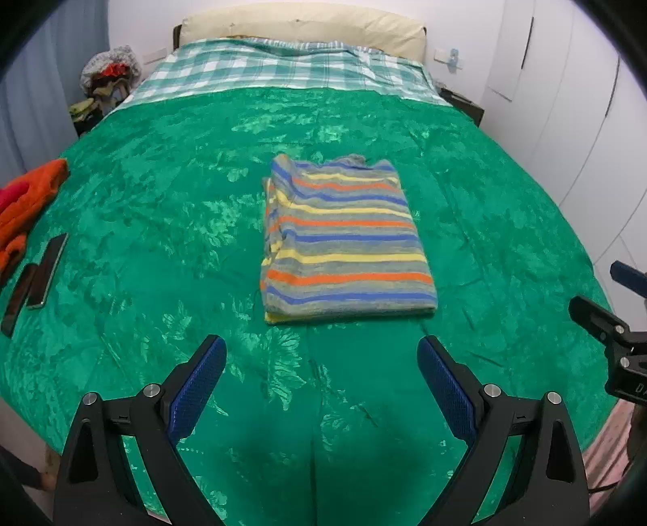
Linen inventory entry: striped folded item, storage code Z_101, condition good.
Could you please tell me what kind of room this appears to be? A bedroom
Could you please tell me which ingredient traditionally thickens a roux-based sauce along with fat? Flour
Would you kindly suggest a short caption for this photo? Folded striped cloth on a green bed
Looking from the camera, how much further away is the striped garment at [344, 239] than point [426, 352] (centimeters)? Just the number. 17.8
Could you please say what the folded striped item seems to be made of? It seems to be made of soft, knitted or woven fabric.
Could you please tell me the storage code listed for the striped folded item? Z_101
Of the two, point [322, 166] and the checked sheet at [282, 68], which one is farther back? checked sheet at [282, 68]
